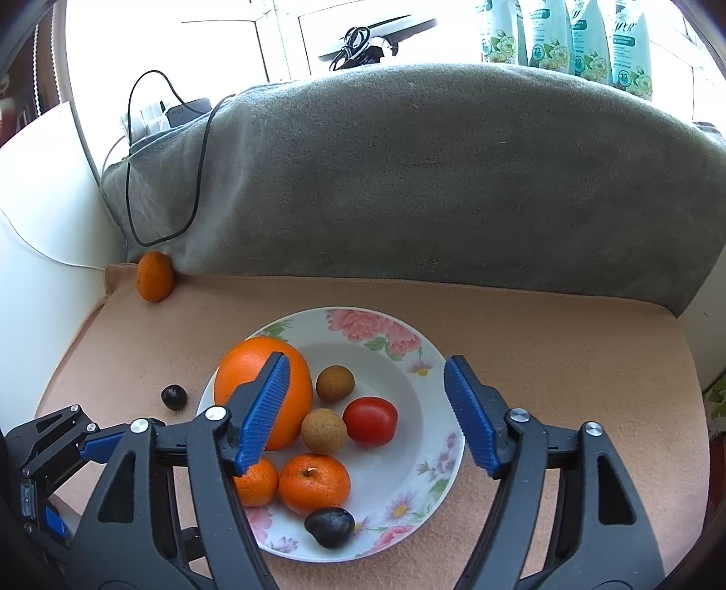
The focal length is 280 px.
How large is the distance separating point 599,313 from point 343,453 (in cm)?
23.6

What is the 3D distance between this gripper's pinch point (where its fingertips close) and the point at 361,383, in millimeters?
68

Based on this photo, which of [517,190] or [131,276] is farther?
[131,276]

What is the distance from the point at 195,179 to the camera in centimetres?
22.5

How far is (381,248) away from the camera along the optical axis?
0.732 feet

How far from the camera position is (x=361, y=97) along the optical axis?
143 millimetres

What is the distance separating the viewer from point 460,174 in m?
0.161

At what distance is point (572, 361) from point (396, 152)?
0.649 ft

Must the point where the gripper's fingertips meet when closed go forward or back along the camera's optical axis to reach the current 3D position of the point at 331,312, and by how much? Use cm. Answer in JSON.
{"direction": "forward", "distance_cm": 8.5}

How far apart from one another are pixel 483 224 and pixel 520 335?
89 mm

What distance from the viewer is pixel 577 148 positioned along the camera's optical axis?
4.70 inches

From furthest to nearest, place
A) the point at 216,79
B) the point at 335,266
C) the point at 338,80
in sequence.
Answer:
1. the point at 216,79
2. the point at 335,266
3. the point at 338,80

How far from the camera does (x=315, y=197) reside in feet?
0.641

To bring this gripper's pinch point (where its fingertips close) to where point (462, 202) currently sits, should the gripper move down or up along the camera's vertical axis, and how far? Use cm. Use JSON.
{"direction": "up", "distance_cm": 9.3}

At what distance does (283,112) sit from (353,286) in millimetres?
160

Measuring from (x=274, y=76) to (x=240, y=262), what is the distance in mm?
864

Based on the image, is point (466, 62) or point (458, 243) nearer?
point (466, 62)

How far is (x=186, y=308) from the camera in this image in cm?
29.6

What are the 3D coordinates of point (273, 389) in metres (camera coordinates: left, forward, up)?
(0.033, 0.094, -0.037)

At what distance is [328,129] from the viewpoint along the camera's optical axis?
0.159 metres

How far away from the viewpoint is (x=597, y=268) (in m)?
0.171

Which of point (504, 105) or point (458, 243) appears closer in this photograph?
point (504, 105)

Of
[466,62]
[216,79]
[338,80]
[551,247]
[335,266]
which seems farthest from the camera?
[216,79]

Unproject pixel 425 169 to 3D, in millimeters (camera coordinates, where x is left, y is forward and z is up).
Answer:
(-39, 165, 75)

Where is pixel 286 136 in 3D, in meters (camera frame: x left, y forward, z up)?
(0.053, 0.167, 0.103)

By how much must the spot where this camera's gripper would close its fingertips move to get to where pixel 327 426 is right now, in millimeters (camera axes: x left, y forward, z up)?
(21, 5, -38)

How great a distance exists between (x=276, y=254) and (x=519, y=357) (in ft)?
0.736
